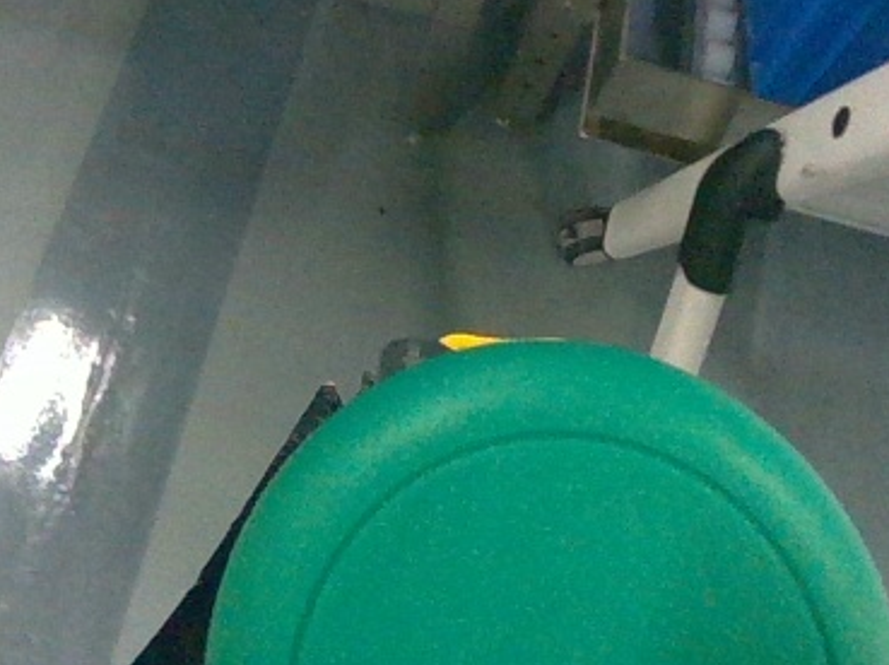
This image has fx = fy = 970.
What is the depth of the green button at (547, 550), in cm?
6.3
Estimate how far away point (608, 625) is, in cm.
6.1
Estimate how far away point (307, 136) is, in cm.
106.4
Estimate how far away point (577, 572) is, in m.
0.061
